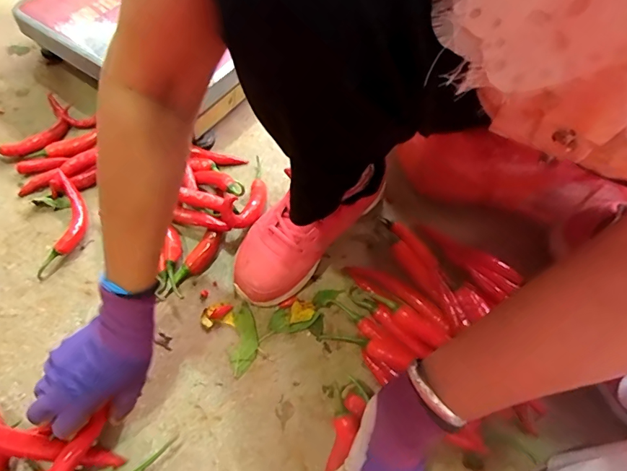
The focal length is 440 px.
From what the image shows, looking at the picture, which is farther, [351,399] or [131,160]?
[351,399]

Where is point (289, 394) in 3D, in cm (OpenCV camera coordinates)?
(-2.6, 16.6, 45.6)

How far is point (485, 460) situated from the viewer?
442 millimetres

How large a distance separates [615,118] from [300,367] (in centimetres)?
36.9

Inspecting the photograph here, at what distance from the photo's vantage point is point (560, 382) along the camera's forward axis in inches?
11.32

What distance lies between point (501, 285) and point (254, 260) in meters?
0.288

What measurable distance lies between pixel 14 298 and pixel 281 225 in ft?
1.028

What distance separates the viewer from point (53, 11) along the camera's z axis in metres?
0.588

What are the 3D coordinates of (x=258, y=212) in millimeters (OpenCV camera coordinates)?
(-69, -28, 539)

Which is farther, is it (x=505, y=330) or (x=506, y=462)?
(x=506, y=462)

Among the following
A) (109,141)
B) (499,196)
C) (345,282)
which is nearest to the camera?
(109,141)

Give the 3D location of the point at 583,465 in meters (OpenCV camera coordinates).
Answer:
(0.221, 0.190, 0.383)

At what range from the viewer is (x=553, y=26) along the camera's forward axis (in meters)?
0.166

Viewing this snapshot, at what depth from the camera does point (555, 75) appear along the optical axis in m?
0.177

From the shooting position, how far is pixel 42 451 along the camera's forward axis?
371 millimetres

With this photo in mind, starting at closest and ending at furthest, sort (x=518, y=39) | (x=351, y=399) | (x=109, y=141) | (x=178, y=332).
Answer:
1. (x=518, y=39)
2. (x=109, y=141)
3. (x=351, y=399)
4. (x=178, y=332)

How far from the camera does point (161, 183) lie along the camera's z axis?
32.6 cm

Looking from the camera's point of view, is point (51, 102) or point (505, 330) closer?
point (505, 330)

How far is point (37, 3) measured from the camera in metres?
0.594

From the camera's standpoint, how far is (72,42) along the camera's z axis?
0.573m

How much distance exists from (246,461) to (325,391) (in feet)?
0.341

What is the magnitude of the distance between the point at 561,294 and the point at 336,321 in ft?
0.873

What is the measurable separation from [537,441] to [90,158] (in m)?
0.607
